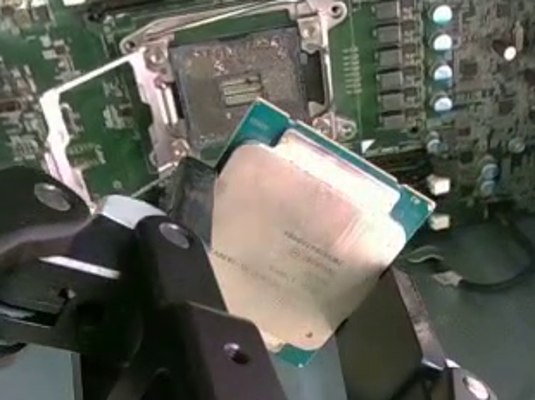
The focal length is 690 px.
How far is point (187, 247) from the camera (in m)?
0.111
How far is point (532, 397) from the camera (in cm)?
25.2
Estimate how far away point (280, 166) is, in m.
0.136
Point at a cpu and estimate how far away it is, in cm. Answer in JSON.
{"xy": [302, 247], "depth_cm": 14.2}
